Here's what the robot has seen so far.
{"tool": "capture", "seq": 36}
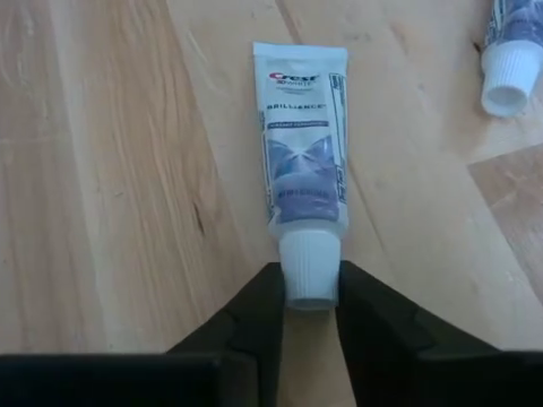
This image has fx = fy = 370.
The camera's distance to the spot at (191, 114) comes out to 13 centimeters.
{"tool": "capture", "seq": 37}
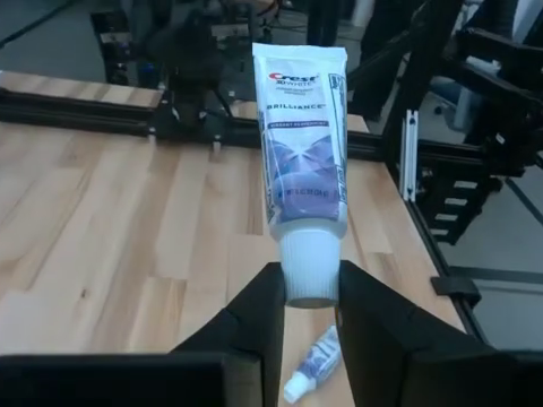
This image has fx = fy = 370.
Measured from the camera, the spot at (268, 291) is 8 centimeters away.
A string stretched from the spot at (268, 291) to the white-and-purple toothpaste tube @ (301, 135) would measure 5 centimeters.
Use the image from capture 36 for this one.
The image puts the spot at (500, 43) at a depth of 13 centimeters.
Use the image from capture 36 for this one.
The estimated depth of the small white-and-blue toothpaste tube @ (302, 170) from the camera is 11 centimeters.
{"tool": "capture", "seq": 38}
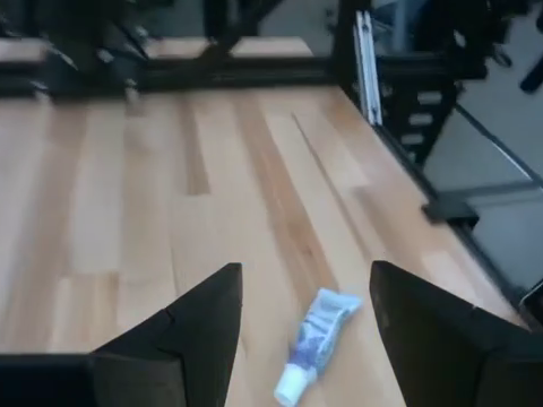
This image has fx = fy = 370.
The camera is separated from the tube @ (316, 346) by 25 centimeters.
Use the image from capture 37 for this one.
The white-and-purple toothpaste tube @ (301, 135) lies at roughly 12 centimeters from the camera.
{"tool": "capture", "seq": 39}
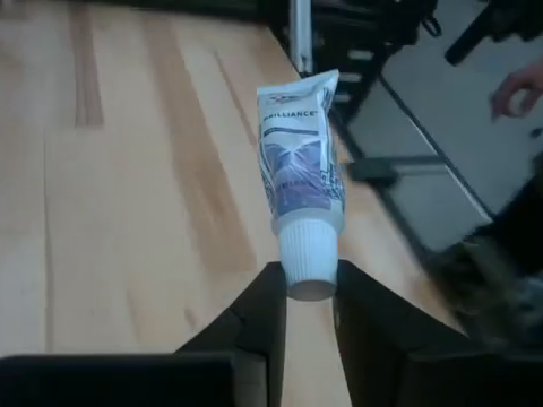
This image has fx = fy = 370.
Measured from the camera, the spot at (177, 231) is 26 centimeters away.
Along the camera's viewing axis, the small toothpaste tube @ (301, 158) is 11 centimeters out.
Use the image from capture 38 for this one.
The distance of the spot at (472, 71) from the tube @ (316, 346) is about 58 centimeters.
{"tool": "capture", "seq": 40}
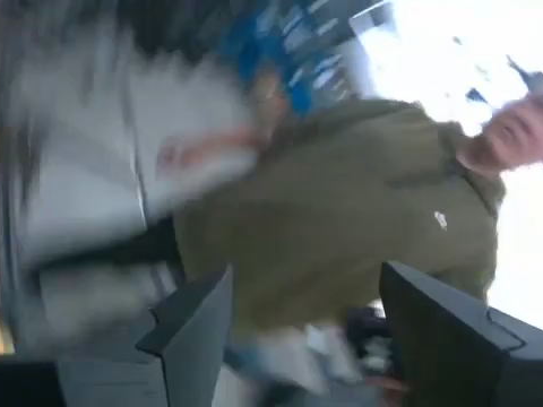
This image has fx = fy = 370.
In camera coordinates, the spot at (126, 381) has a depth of 4 centimeters.
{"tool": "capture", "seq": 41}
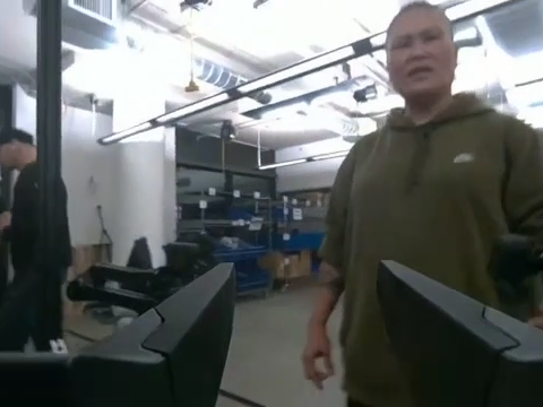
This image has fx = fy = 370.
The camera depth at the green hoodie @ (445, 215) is 59 centimeters.
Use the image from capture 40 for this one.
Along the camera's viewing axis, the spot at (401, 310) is 9 centimeters out.
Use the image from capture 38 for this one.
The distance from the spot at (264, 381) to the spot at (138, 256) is 15 centimeters.
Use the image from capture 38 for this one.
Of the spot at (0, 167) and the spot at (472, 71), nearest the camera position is the spot at (0, 167).
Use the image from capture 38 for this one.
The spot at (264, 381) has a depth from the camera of 25 centimeters.
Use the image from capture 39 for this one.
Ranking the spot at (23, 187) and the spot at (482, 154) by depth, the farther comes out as the spot at (482, 154).
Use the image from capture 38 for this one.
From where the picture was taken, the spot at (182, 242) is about 33 centimeters away.
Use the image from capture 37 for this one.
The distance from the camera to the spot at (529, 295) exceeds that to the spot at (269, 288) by 154 centimeters.
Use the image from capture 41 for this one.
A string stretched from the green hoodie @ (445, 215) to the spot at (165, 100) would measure 411 centimeters.
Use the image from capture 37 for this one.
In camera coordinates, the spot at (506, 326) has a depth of 147 centimeters.
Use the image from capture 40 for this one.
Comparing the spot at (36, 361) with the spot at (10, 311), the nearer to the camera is the spot at (36, 361).
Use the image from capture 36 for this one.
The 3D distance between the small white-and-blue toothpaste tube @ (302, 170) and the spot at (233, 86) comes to 5 centimeters.
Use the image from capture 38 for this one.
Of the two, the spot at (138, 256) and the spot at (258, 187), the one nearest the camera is the spot at (138, 256).
